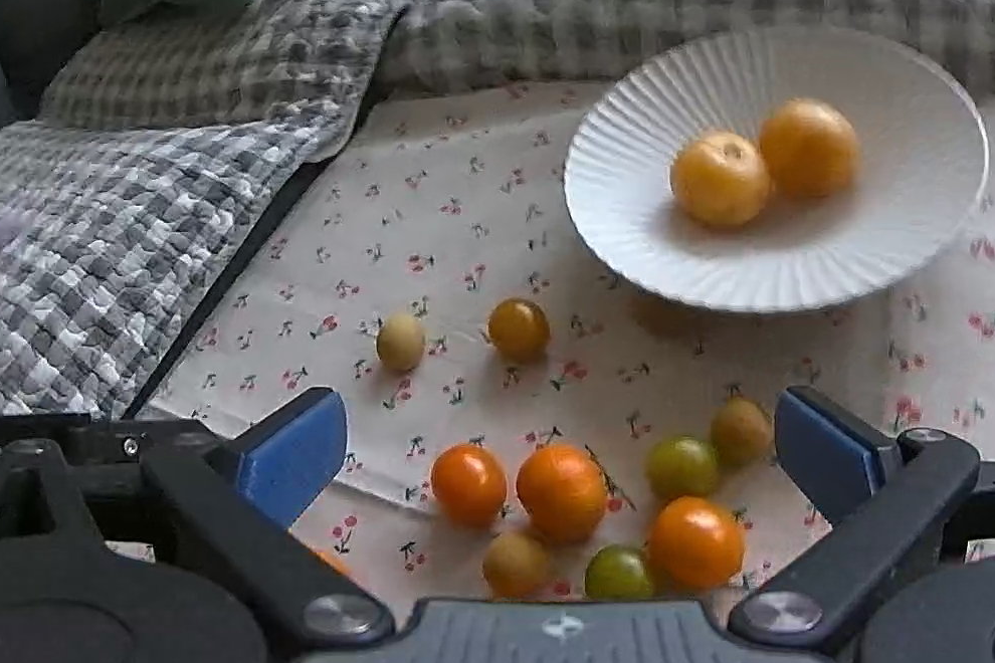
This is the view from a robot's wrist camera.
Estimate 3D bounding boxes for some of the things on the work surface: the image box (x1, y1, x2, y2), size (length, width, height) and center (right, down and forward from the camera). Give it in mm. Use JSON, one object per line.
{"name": "small brown round fruit", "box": [376, 311, 425, 374], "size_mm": [26, 19, 19], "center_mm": [-46, 8, 376]}

